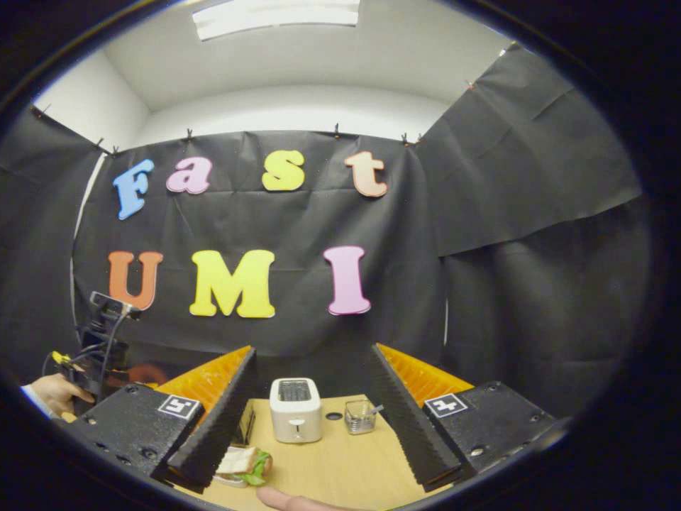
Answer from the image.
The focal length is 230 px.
Input: Say how far the toaster at <294, 419> is from point <242, 203>. Tell me briefly.
Output: As the crow flies, the toaster at <294, 419> to point <242, 203> is 35.7 in.
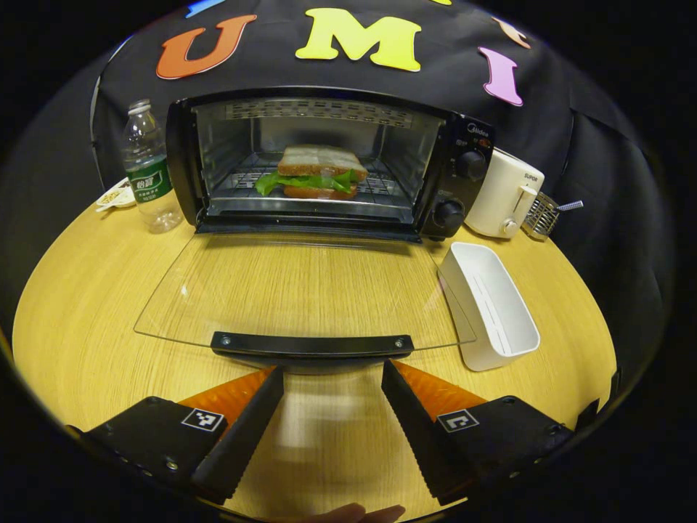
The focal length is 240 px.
Input: Say how far the sandwich at <317, 173> is from point <383, 315>. Tell me briefly.
Output: As the crow flies, the sandwich at <317, 173> to point <383, 315> is 6.7 in.
